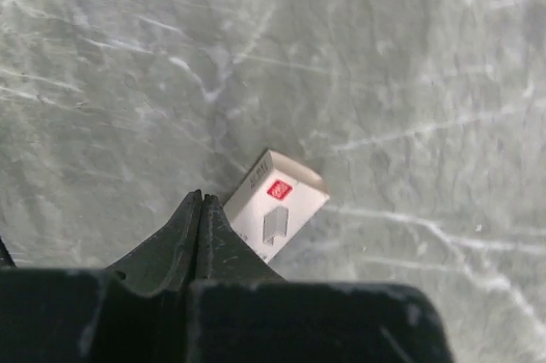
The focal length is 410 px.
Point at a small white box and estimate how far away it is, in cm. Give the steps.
Pixel: (275, 204)
Endpoints: (246, 174), (301, 227)
Span in the image = √((301 − 246)² + (227 − 174)²) = 76 px
Physical span ≈ 3.4 cm
Depth = focal length × physical span / span in the image = 410 × 3.4 / 76 = 18.3 cm
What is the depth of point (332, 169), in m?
0.185
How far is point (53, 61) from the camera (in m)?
0.159
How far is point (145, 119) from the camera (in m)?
0.172
